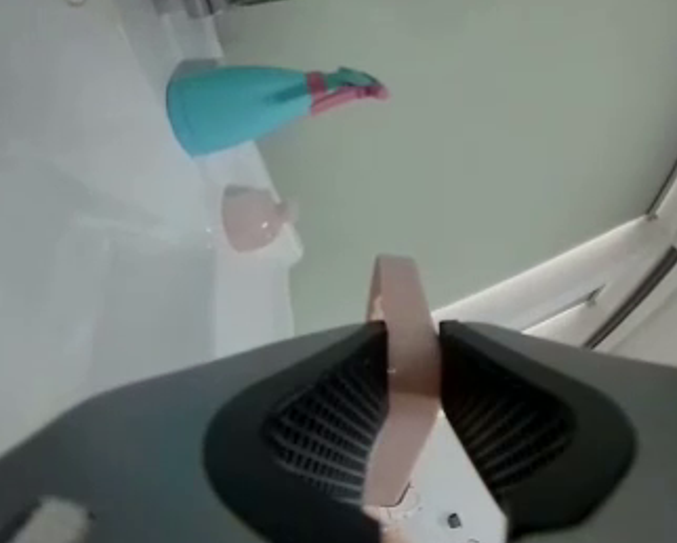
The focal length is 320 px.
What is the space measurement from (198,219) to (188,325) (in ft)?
0.379

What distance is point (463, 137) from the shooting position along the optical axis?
62.7 centimetres

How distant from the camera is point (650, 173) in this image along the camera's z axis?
3.164ft

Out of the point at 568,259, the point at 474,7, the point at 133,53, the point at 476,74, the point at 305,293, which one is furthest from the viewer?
the point at 568,259

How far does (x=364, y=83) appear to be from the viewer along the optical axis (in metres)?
0.251

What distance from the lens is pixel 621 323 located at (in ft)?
6.524

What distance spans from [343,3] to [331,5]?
0.79 inches

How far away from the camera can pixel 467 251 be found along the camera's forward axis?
1039 mm

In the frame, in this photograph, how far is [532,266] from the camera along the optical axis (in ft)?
4.289

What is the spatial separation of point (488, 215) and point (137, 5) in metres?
0.958

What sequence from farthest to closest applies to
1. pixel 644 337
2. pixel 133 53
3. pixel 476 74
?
pixel 644 337 > pixel 476 74 > pixel 133 53

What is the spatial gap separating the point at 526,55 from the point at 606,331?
2.832m

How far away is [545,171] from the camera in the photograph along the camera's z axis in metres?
0.785

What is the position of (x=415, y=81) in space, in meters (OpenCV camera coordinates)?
(0.134, -0.345, 0.493)

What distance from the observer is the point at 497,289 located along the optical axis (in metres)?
1.325

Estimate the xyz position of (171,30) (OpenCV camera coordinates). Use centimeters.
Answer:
(-18.0, -22.2, 24.4)

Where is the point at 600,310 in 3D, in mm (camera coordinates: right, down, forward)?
(2009, 442, 2058)

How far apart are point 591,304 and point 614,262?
1163 millimetres

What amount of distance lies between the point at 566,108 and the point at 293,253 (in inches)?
29.71

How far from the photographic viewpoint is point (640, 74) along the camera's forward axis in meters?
0.529

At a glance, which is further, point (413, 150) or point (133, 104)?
point (413, 150)

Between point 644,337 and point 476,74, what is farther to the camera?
point 644,337

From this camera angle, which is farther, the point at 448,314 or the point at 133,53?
the point at 448,314
